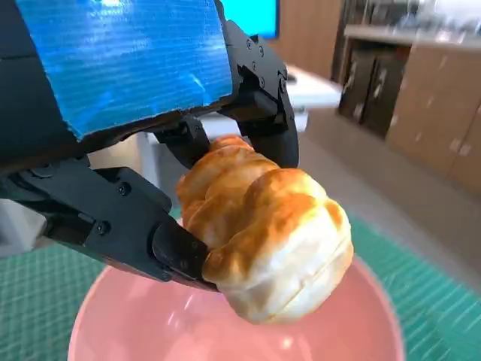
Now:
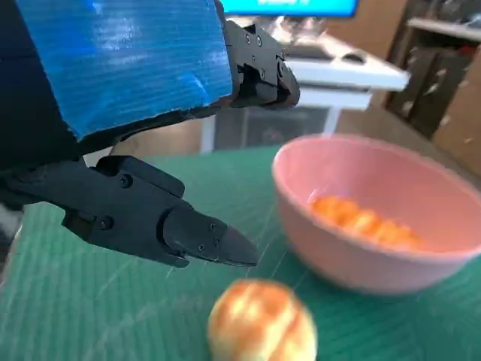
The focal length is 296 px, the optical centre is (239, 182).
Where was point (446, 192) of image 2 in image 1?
[347, 282]
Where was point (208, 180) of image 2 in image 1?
[88, 269]
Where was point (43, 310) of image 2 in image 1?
out of view
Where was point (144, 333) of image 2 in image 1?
out of view
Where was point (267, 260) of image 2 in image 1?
out of view
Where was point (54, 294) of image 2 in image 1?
out of view
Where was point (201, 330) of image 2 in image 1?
out of view
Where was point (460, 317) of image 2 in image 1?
out of view
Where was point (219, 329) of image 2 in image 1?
out of view
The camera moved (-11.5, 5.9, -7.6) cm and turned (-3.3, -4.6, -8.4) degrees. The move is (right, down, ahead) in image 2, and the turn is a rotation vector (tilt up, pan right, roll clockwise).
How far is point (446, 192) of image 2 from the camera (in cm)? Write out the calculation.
Match in image 1: (347, 282)
Lens distortion: small
Without the rotation = (347, 282) rotated by (3.3, 4.6, 8.4) degrees = (357, 283)
Disparity in y = 283 − 192 = 91 px
Pixels from centre = 283 − 182 = 101 px
Depth = (focal length × move down − pixels from centre × move ahead) / disparity = (296 × 5.9 − 101 × (-7.6)) / 91 = (1746.4 − (-767.6)) / 91 = 2514 / 91 = 27.6 cm
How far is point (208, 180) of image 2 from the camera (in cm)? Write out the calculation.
Match in image 1: (88, 269)
Lens distortion: small
Without the rotation = (88, 269) rotated by (3.3, 4.6, 8.4) degrees = (109, 228)
Disparity in x = 109 − 208 = -99 px
Pixels from centre = 109 − 239 = -130 px
Depth = (focal length × move right − pixels from centre × move ahead) / disparity = (296 × (-11.5) − (-130) × (-7.6)) / (-99) = (-3404 − 988) / (-99) = -4392 / (-99) = 44.4 cm
